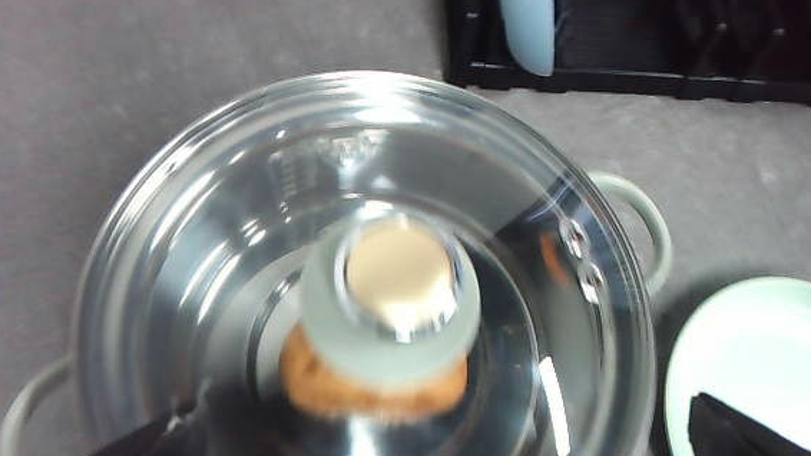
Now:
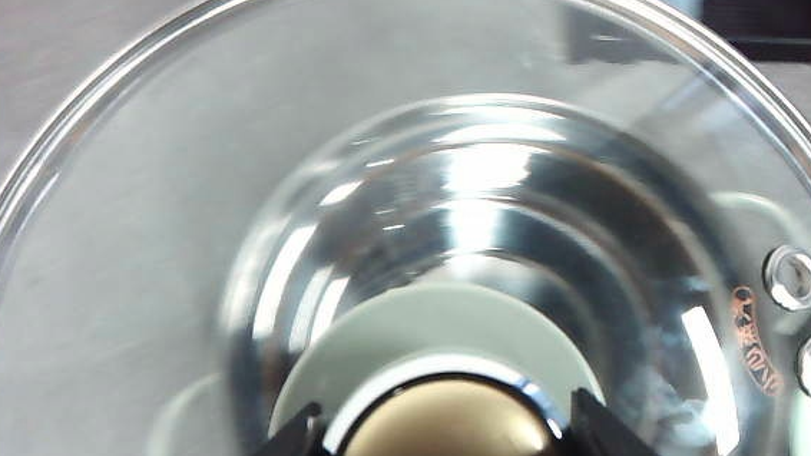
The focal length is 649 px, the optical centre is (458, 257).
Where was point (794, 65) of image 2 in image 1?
[644, 96]
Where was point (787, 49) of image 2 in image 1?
[637, 81]
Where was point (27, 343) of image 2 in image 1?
out of view
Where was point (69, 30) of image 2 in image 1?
out of view
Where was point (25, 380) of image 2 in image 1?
out of view
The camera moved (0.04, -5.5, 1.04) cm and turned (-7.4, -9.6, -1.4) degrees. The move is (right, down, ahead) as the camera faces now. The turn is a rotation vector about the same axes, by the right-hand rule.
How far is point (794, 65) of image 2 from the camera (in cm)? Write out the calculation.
In image 1: (644, 96)
Lens distortion: small
With the camera's turn undone = (644, 96) rotated by (7.4, 9.6, 1.4) degrees = (786, -5)
Shift in y = -5 - 65 = -70 px
Pixels from centre = -5 - 257 = -262 px
Depth = (focal length × move down - pixels from centre × move ahead) / shift = (649 × (-5.5) - (-262) × 1.04) / (-70) = (-3569.5 - (-272.48)) / (-70) = -3297.02 / (-70) = 47.1 cm
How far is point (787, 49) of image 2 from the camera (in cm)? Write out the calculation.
In image 1: (637, 81)
Lens distortion: small
With the camera's turn undone = (637, 81) rotated by (7.4, 9.6, 1.4) degrees = (779, -22)
Shift in y = -22 - 49 = -71 px
Pixels from centre = -22 - 257 = -279 px
Depth = (focal length × move down - pixels from centre × move ahead) / shift = (649 × (-5.5) - (-279) × 1.04) / (-71) = (-3569.5 - (-290.16)) / (-71) = -3279.34 / (-71) = 46.2 cm
